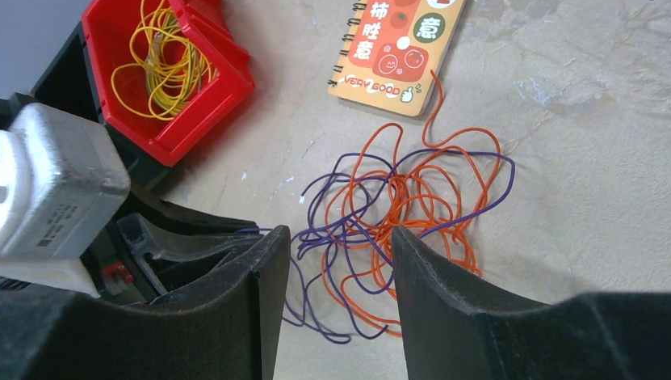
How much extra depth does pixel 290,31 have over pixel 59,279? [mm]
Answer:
192
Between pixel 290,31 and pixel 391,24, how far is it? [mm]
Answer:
109
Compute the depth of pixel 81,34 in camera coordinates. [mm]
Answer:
363
